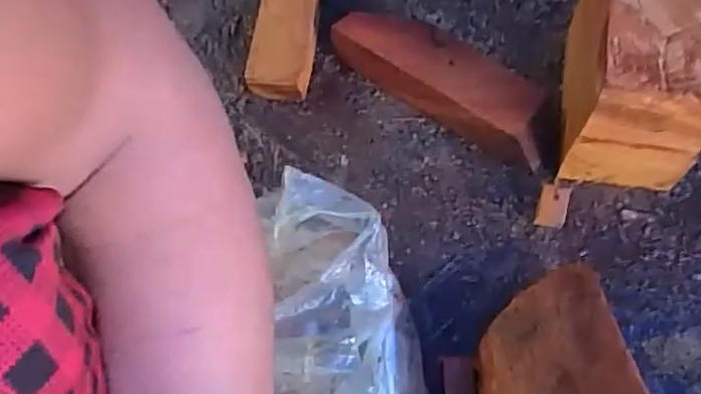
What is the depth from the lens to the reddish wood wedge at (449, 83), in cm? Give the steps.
Opposite edges: (331, 28), (538, 145)
Physical size across the line of sight ≈ 19.6 cm
Apparent size = √((538 - 331)² + (145 - 28)²) = 238 px
Focal length ≈ 660 px
Depth = focal length × physical size / apparent size = 660 × 19.6 / 238 = 54.4 cm
